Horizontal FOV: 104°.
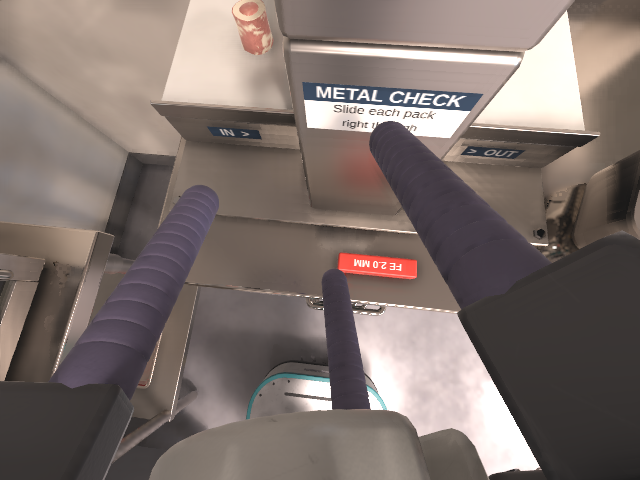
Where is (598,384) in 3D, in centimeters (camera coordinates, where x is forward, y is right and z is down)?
(2.8, 3.1, 1.6)

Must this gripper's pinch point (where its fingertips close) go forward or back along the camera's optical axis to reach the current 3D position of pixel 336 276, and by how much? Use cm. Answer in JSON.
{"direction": "forward", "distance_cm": 1.9}

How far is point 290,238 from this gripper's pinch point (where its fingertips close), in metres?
0.211

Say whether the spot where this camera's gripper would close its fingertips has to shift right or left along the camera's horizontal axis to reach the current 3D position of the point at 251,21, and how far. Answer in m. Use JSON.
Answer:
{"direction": "left", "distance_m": 0.073}

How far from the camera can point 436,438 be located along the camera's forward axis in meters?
0.051

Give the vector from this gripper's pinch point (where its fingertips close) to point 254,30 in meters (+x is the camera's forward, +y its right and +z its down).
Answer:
(0.165, -0.072, -0.237)

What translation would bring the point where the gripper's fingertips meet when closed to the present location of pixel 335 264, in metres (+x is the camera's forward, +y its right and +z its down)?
(0.198, 0.028, 0.050)

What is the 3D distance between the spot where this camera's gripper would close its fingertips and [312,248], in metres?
0.206

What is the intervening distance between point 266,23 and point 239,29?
0.112ft

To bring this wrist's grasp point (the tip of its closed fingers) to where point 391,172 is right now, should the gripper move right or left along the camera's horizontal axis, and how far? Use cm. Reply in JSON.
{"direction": "right", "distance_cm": 3.0}

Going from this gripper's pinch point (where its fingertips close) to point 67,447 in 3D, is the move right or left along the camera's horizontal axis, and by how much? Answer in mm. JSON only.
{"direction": "left", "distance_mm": 39}

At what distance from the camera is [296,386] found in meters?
0.887

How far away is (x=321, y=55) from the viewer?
126mm

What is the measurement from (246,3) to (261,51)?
1.85 inches

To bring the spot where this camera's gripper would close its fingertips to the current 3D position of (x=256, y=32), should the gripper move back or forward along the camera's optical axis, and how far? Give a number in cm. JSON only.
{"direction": "forward", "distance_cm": 16.7}

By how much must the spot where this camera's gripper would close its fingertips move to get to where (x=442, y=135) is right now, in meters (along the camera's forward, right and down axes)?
(0.033, 0.091, -0.055)

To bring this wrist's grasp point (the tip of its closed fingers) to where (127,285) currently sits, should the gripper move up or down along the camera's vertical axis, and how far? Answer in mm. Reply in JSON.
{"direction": "down", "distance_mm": 30}

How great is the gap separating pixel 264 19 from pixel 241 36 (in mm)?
37

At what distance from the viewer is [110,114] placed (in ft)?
3.323

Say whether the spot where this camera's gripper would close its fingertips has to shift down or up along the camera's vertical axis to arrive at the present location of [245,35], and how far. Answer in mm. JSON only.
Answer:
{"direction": "up", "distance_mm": 237}
